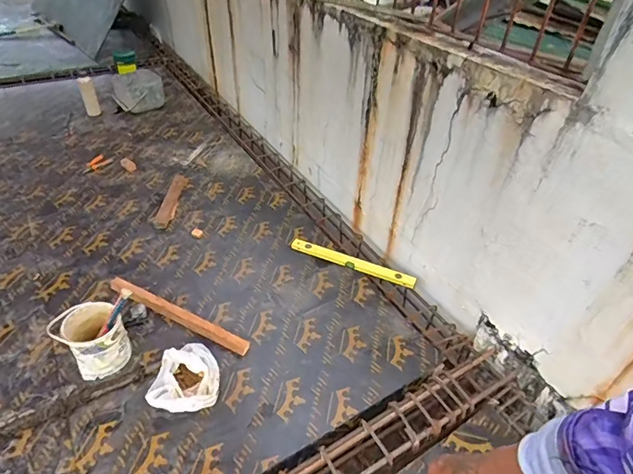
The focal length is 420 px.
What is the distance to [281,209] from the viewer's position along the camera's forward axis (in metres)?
2.31

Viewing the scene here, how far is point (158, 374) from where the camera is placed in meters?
1.47

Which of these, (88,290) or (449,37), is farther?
(88,290)

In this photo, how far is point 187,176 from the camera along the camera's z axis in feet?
8.31

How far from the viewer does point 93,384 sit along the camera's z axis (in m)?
1.46

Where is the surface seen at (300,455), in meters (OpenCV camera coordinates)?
(-0.049, 0.687, 1.321)

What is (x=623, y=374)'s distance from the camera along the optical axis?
3.906 feet

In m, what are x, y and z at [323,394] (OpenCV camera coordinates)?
(0.025, 0.551, 1.468)

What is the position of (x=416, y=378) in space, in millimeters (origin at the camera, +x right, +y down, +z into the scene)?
(364, 515, 1531)

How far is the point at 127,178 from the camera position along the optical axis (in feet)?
8.18

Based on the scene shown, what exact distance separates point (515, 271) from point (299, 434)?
899 mm

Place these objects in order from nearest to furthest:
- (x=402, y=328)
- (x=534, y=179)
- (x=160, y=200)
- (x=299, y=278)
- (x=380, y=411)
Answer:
(x=534, y=179) < (x=380, y=411) < (x=402, y=328) < (x=299, y=278) < (x=160, y=200)

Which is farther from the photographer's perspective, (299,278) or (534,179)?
(299,278)

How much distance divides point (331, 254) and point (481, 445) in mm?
997

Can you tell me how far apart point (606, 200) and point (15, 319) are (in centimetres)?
207.9

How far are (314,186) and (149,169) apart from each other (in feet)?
3.37

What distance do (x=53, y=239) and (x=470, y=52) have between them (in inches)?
78.86

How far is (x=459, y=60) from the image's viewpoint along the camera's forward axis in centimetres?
140.6

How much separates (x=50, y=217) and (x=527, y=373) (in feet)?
7.63

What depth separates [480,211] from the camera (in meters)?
1.49

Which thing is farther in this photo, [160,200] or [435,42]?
[160,200]

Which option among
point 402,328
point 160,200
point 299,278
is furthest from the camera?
point 160,200

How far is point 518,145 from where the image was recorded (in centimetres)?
127.4
